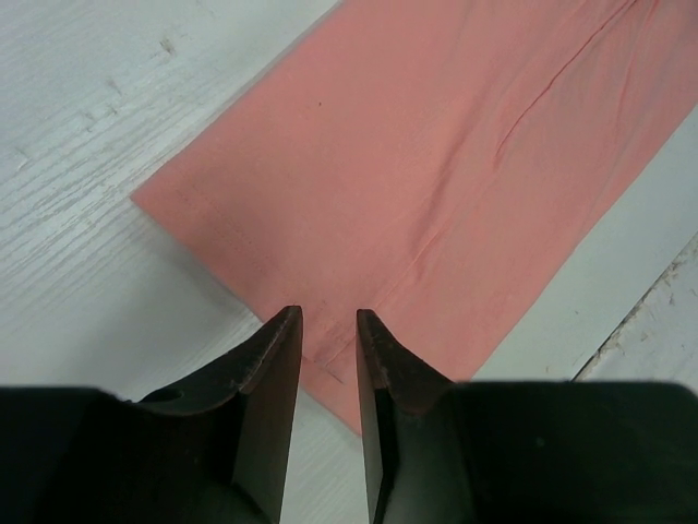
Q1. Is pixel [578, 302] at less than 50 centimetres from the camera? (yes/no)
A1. yes

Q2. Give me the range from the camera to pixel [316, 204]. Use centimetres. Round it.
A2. About 22 centimetres from the camera.

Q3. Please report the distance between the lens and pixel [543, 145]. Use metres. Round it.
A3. 0.27 metres or so.

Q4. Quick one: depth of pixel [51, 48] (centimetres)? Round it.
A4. Maybe 17 centimetres.

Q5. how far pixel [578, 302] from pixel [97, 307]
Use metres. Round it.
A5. It's about 0.31 metres.

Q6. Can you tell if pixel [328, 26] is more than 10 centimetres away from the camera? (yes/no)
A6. yes

